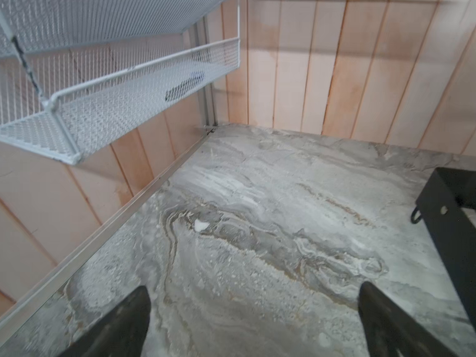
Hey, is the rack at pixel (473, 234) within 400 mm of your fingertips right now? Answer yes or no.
Yes.
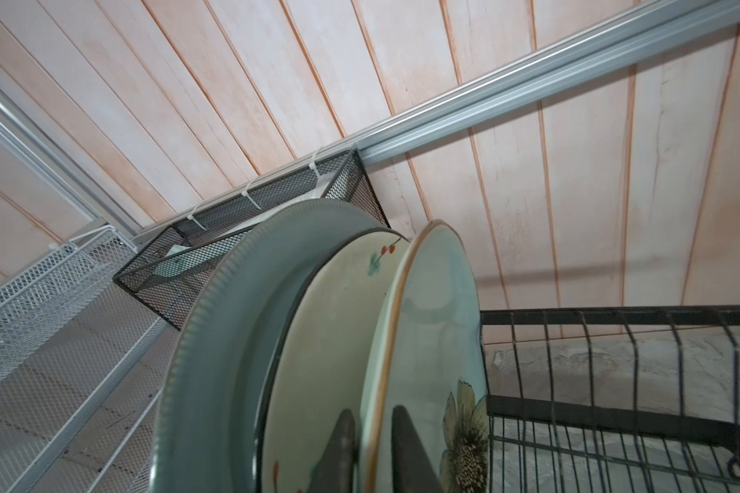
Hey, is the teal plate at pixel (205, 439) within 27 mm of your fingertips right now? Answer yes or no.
No.
